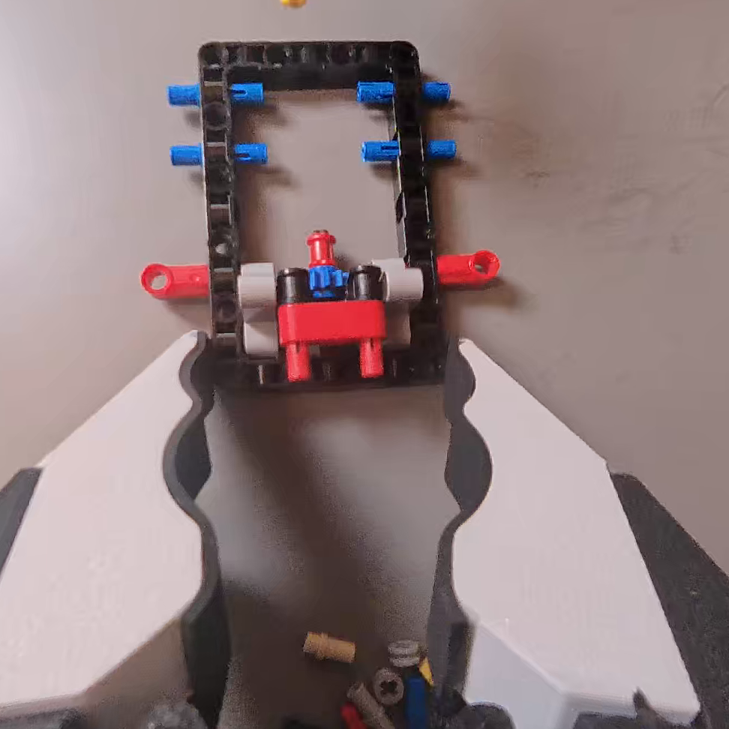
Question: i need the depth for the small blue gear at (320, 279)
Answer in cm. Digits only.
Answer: 14.2

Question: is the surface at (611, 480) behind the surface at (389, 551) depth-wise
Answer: No.

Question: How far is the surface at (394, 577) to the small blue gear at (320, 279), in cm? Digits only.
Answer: 7.6

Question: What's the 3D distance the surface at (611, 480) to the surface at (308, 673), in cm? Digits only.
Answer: 9.4

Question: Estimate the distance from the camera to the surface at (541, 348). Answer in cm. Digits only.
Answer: 16.3

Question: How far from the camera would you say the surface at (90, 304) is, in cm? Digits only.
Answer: 15.1

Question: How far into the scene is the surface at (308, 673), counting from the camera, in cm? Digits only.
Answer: 14.4

